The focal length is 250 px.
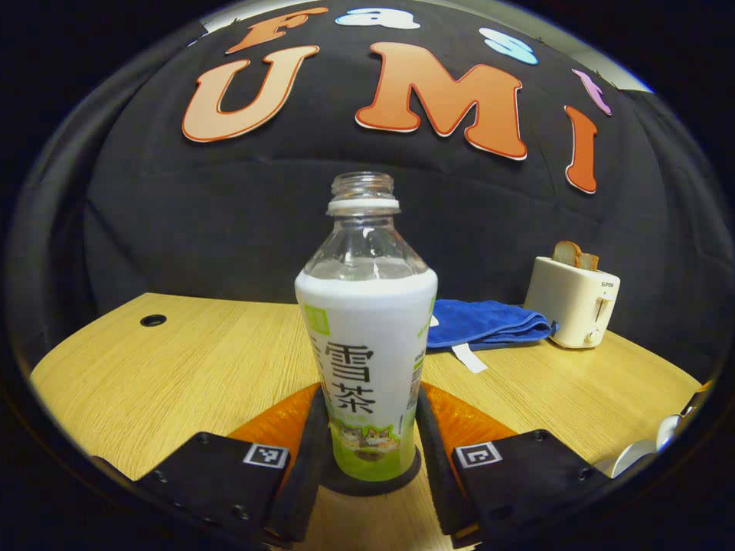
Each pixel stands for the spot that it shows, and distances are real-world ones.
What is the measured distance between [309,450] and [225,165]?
0.446 metres

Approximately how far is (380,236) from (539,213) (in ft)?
1.659

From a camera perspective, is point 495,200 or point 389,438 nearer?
point 389,438

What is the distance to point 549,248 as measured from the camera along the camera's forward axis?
457 mm

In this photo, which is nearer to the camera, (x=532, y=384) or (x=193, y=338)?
(x=532, y=384)

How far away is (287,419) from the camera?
0.295 feet

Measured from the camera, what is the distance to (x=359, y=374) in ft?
0.274

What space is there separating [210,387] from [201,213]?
13.02 inches

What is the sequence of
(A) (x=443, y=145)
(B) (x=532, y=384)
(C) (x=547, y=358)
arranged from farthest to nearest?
(A) (x=443, y=145), (C) (x=547, y=358), (B) (x=532, y=384)

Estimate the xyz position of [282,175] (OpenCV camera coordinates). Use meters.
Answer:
(-0.135, -0.182, 0.345)

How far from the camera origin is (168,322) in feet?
0.995

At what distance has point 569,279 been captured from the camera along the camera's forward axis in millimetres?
307

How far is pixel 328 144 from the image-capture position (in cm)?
33.3

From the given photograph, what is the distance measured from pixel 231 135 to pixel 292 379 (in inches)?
17.38

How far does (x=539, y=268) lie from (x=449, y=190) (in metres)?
0.265

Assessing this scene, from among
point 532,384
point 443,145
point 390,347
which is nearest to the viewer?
point 390,347

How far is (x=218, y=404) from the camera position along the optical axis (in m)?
0.170

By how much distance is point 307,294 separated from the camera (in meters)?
0.080

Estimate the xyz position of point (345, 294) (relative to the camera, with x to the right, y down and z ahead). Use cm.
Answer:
(-0.7, 0.6, 7.3)

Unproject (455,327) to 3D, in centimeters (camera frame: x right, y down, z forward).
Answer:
(13.2, 8.9, 34.3)

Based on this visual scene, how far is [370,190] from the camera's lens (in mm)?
88

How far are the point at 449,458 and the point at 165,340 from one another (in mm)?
378

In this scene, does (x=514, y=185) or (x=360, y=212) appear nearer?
(x=360, y=212)
